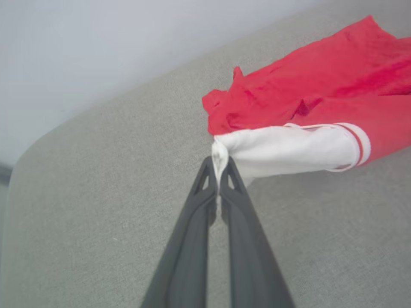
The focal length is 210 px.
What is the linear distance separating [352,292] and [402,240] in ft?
0.262

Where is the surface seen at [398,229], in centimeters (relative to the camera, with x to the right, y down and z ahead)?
(21.3, 8.5, 20.8)

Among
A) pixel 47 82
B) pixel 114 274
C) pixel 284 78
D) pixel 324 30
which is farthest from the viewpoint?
pixel 47 82

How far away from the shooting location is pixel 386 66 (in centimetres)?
26.2

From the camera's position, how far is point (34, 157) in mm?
414

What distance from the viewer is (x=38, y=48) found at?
47.2 cm

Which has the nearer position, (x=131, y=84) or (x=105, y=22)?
(x=105, y=22)

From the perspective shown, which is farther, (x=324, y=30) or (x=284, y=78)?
(x=324, y=30)

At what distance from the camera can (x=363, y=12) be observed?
36.3 cm

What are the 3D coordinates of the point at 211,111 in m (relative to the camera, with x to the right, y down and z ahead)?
(0.009, -0.067, 0.329)

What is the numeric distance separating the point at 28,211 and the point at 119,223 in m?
0.177

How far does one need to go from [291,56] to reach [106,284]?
1.390 feet

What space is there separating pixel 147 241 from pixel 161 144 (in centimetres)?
13.7

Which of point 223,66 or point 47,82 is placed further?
point 47,82

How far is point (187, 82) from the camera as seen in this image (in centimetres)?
39.2

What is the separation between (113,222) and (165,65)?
1.513 feet

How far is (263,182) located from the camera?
0.260 meters

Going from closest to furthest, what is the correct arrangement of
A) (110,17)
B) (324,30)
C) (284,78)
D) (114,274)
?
(114,274)
(284,78)
(324,30)
(110,17)

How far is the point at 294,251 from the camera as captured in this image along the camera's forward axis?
0.225 meters

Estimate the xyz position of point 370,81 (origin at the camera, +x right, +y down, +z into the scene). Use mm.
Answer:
(233, -104, 269)

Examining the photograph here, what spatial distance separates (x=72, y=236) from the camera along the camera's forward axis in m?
0.303

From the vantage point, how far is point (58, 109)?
60.8cm

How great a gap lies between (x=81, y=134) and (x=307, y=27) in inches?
18.71
